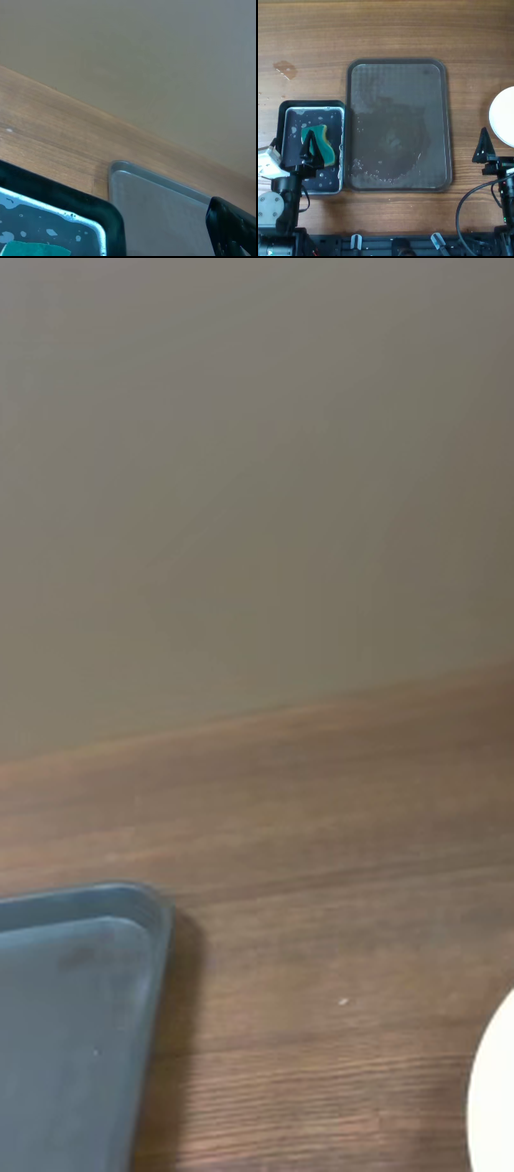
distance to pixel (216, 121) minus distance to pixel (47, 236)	44 centimeters.
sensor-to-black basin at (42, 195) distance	27 centimeters.
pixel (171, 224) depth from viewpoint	39 centimeters.
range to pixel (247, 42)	58 centimeters.
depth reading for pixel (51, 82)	58 centimeters.
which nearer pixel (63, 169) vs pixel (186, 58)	Pixel (63, 169).
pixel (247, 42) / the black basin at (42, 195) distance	57 centimeters.
